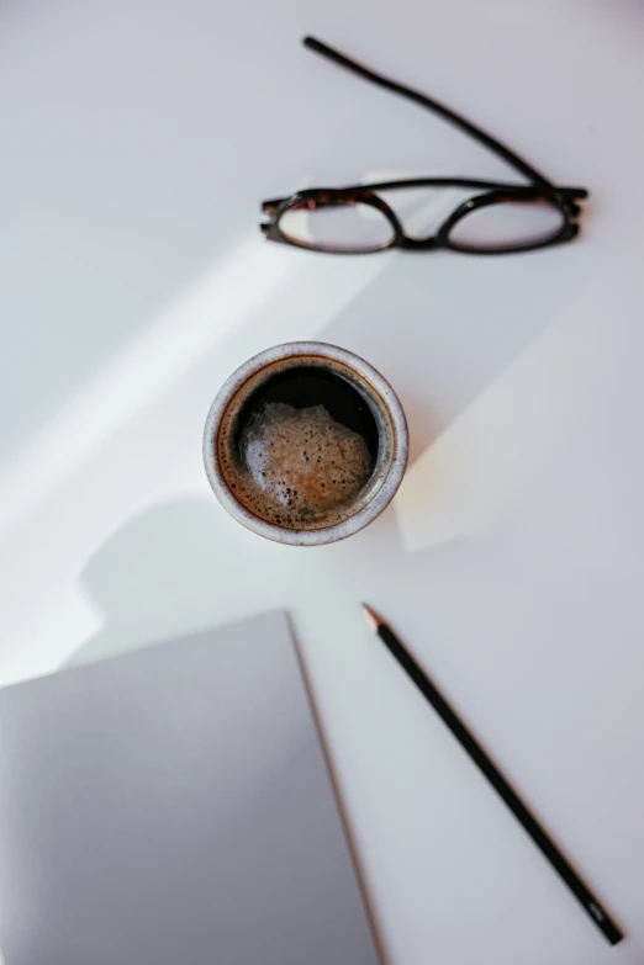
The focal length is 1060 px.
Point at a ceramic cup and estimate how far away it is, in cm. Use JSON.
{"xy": [238, 415], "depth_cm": 41.5}
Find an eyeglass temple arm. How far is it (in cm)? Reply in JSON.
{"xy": [431, 106], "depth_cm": 46.9}
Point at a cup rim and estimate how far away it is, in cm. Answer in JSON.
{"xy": [359, 514], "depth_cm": 39.5}
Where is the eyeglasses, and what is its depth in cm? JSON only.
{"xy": [463, 224], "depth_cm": 47.0}
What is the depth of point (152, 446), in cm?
45.4
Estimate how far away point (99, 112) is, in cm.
46.8
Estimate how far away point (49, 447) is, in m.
0.454
